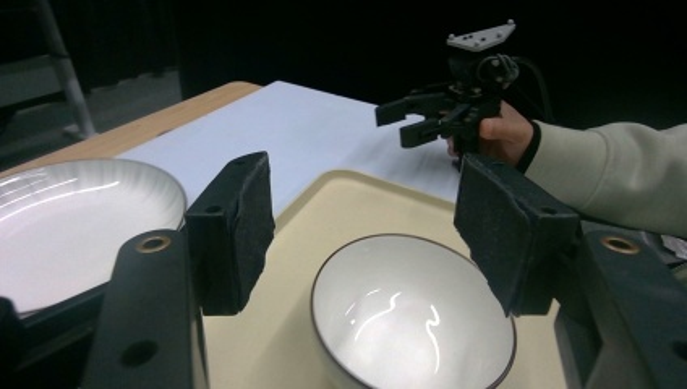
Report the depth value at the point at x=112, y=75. 89.1 inches.
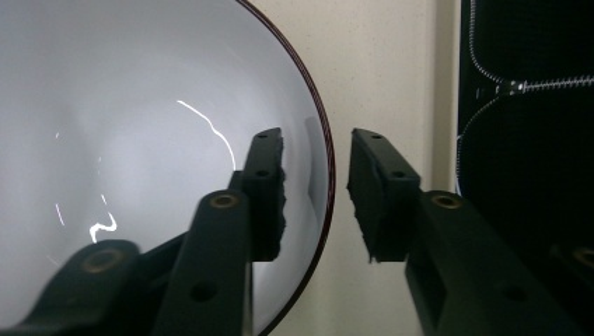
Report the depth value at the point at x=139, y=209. 5.5 inches.
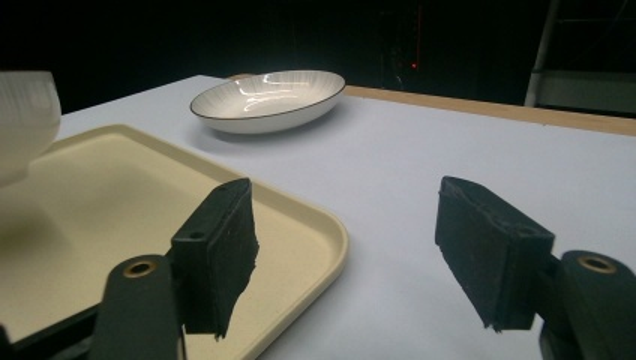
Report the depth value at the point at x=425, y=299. 6.1 inches.
